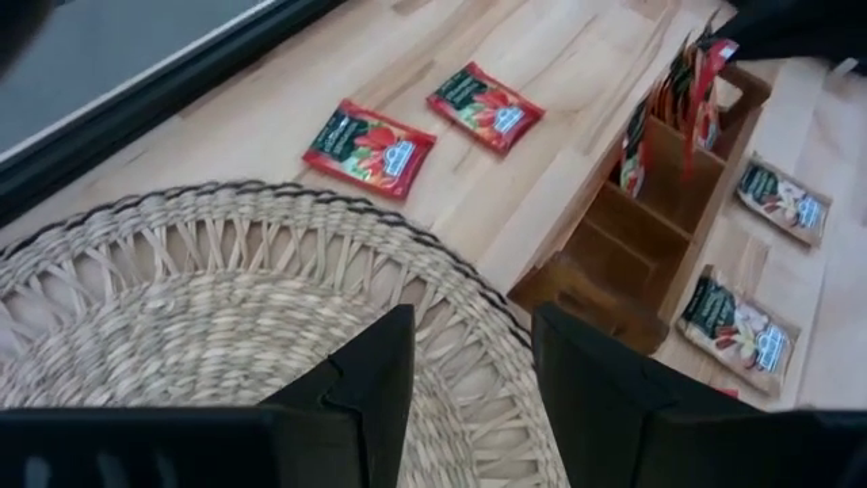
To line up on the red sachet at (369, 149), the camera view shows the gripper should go up.
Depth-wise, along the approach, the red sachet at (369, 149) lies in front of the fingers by 21.3 centimetres.
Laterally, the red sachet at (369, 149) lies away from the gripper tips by 5.7 centimetres to the left.
